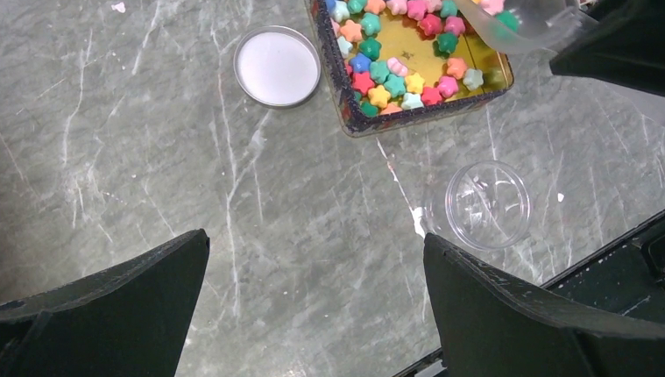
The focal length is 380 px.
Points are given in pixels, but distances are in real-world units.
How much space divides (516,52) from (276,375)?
32.9 centimetres

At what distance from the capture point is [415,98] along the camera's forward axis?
0.390 metres

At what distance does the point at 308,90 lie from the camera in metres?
0.385

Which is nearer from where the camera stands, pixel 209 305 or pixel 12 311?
pixel 12 311

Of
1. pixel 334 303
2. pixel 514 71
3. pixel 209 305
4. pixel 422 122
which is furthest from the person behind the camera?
pixel 514 71

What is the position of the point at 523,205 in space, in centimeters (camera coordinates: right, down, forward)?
(21.0, 1.9, 41.6)

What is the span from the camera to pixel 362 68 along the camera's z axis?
1.262ft

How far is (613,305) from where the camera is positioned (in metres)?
0.415

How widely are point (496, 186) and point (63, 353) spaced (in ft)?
1.363

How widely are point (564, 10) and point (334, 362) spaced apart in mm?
334

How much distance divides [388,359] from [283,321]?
10.8cm

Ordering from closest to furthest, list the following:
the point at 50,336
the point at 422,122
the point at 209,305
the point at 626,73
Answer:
the point at 50,336 → the point at 626,73 → the point at 209,305 → the point at 422,122

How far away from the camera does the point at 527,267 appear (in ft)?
1.327

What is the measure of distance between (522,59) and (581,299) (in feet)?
0.922

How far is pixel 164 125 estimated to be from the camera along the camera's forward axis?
353 mm

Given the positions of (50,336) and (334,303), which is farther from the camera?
(334,303)

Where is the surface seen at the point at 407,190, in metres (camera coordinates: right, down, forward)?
(0.078, 0.002, 0.392)

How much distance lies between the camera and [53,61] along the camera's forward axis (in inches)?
13.52

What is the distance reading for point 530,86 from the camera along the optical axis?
0.445 metres

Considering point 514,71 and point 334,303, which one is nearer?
point 334,303

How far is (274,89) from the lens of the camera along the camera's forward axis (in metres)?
0.379

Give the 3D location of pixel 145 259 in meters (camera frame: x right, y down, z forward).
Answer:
(-0.055, 0.021, 0.109)

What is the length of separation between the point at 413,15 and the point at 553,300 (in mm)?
393
